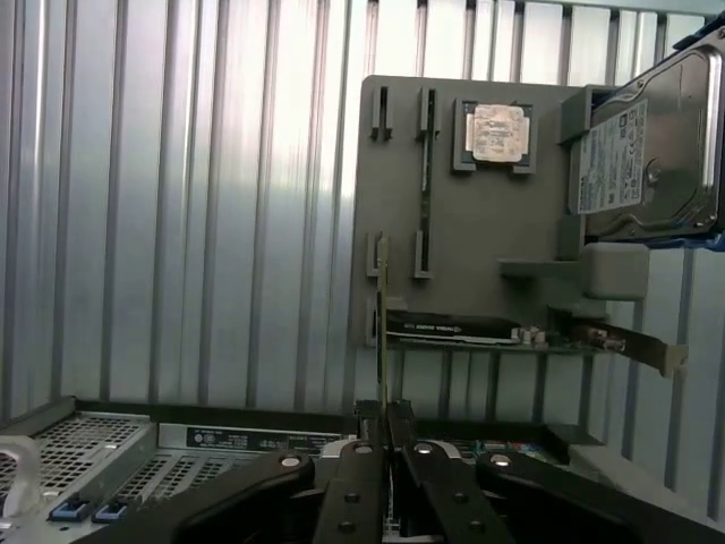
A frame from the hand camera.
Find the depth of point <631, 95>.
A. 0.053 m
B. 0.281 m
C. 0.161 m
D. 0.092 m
B
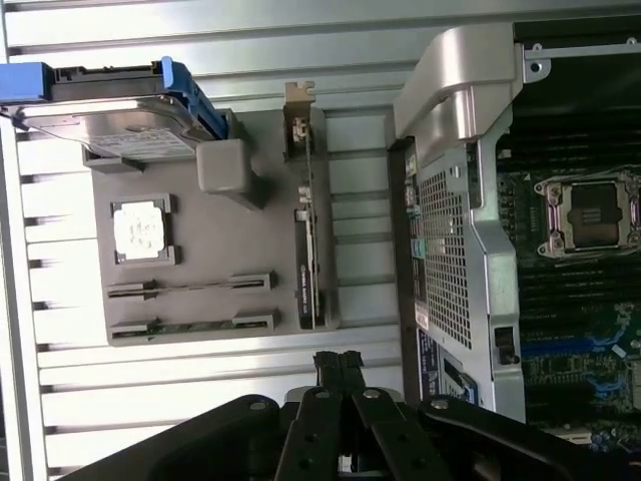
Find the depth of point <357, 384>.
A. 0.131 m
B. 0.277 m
A
